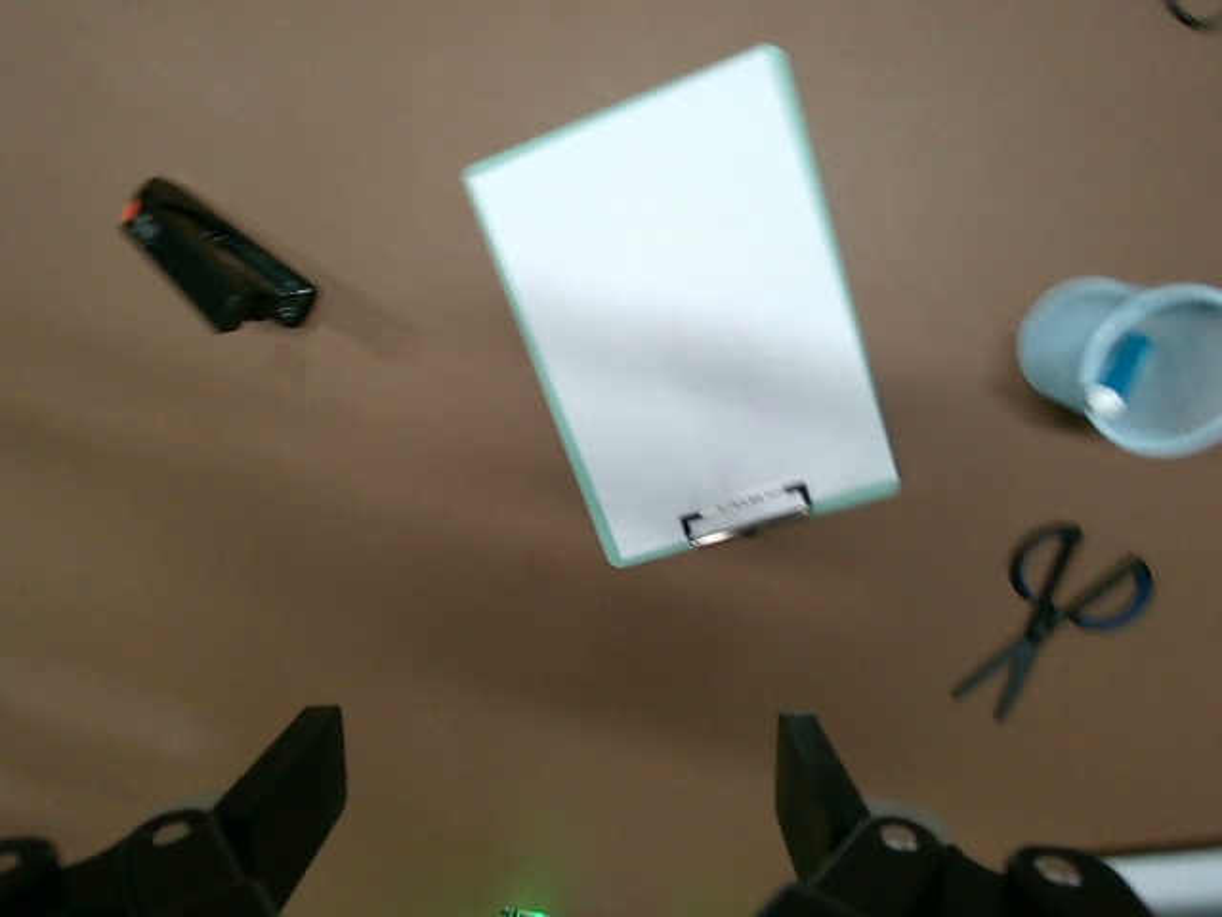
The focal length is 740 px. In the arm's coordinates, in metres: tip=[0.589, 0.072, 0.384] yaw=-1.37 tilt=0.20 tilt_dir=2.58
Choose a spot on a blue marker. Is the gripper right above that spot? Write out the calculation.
Blue marker: at (1131, 352)
Spot straight below the gripper: (668, 407)
Gap right in the image ≈ 0.284 m
Gap up in the image ≈ 0.046 m
Image right, in the arm's axes = (cos(yaw), sin(yaw)) = (cos(-1.37), sin(-1.37)) = (0.199, -0.980)
Image up, in the arm's axes = (-sin(yaw), cos(yaw)) = (0.980, 0.199)
Move = gap right × image right + gap up × image up = 0.284 × (0.199, -0.980) + 0.046 × (0.980, 0.199) = (0.102, -0.269) m
Goal = tip + move = (0.589, 0.072) + (0.102, -0.269) = (0.691, -0.197) m
Length of the move = √(0.102² + (-0.269)²) = 0.288 m
Lined up (within 0.02 m)? 0.288 ≥ 0.02, so no
